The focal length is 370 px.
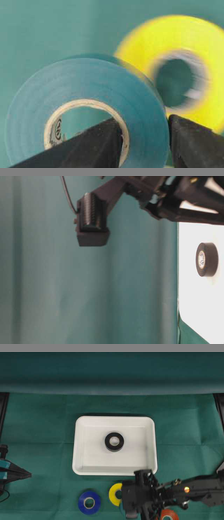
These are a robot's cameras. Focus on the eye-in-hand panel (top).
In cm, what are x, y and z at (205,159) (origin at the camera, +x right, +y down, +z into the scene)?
(2.4, 1.9, 9.1)

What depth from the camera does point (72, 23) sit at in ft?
0.732

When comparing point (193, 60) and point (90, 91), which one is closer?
point (90, 91)

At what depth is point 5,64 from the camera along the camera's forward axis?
0.221 meters

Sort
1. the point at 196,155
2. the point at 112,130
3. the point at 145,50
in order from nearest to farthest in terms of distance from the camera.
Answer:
the point at 196,155 < the point at 112,130 < the point at 145,50

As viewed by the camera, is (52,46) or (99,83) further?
(52,46)

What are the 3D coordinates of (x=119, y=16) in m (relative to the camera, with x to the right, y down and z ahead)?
(0.005, -0.040, 0.224)

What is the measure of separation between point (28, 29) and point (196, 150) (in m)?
0.150

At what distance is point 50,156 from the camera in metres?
0.097

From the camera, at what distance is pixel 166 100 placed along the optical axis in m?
0.219

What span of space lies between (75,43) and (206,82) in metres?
0.080

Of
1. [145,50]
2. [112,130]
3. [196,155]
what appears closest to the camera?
[196,155]

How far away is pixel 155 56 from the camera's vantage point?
20.9 cm

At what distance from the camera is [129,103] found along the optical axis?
133 millimetres

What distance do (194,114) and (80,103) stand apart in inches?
3.68

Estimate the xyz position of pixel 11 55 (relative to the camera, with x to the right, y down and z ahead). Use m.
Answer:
(-0.059, -0.017, 0.222)

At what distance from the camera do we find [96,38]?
22.4 cm

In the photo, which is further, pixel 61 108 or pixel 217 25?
pixel 217 25

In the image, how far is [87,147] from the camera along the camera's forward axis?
10.5cm

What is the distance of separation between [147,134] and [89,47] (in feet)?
0.328

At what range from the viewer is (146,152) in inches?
5.44

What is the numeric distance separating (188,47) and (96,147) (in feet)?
0.396

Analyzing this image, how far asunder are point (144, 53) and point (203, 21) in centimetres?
3.7
